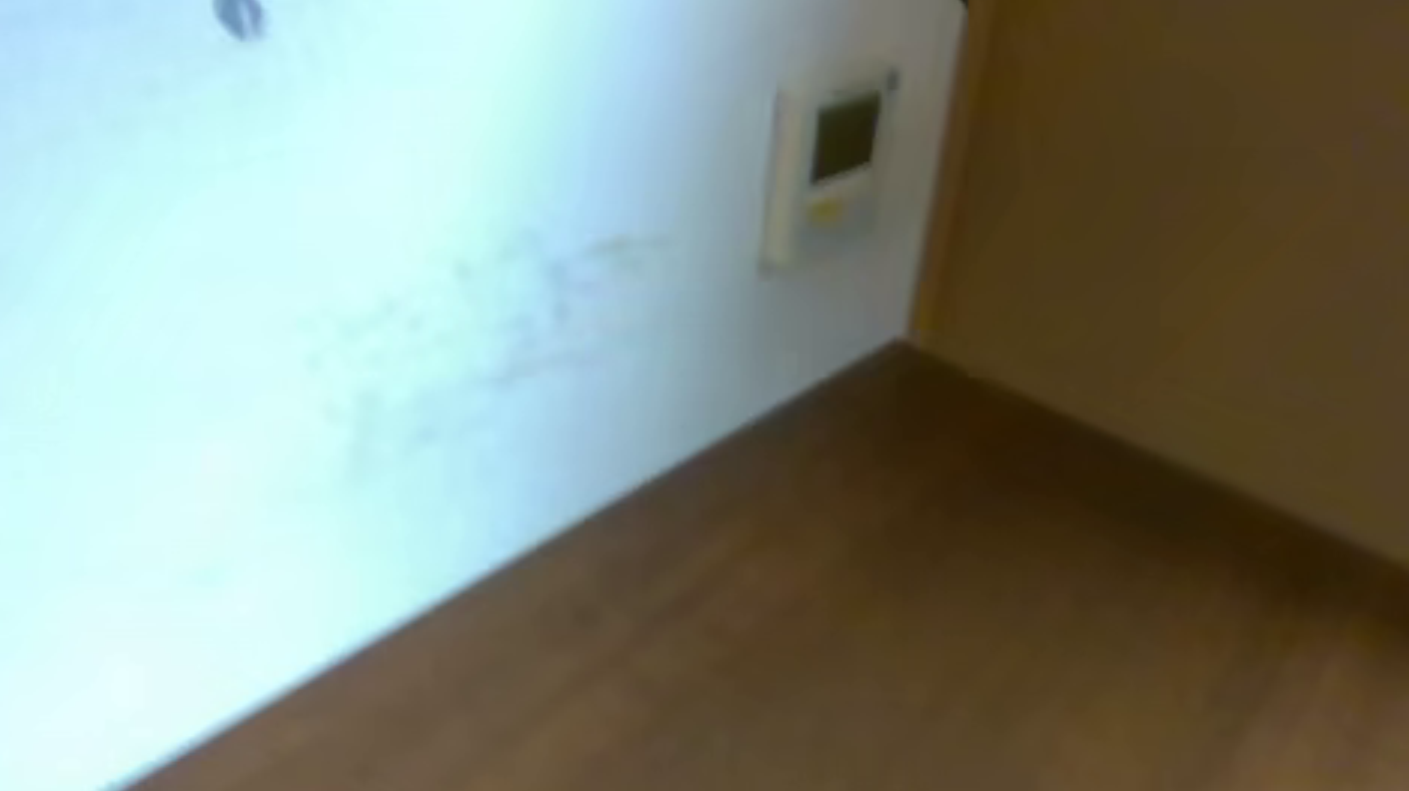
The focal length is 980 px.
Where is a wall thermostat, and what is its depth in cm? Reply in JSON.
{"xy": [831, 118], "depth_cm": 67.4}
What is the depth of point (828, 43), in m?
0.640
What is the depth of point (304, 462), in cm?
47.3
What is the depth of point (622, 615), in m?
0.602
